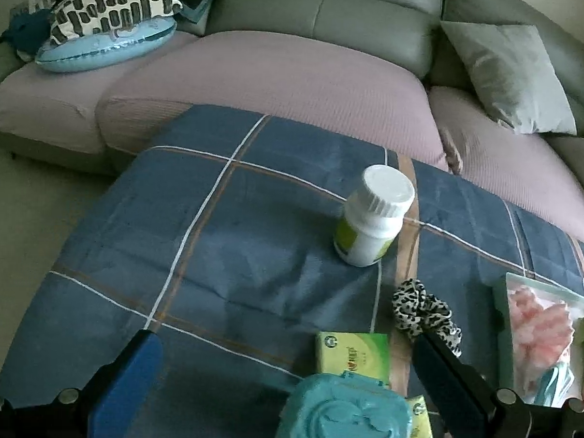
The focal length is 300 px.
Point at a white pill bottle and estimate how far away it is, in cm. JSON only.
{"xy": [376, 223], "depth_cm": 25.2}
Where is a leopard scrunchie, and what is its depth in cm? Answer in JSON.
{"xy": [424, 315], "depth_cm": 25.6}
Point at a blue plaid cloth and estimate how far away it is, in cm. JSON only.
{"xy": [214, 255], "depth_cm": 28.7}
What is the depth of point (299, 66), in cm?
59.9
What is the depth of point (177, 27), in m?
0.780
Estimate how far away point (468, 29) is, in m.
0.578
